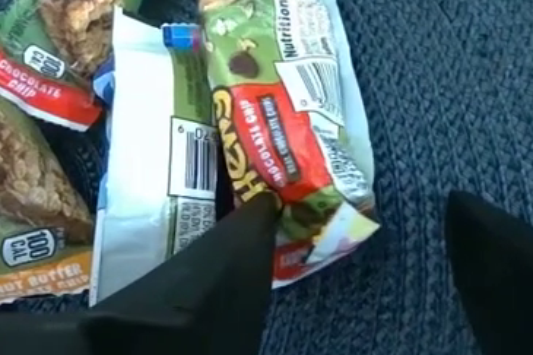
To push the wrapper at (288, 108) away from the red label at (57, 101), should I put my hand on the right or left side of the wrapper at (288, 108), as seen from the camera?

left

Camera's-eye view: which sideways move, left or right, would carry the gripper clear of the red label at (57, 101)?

right

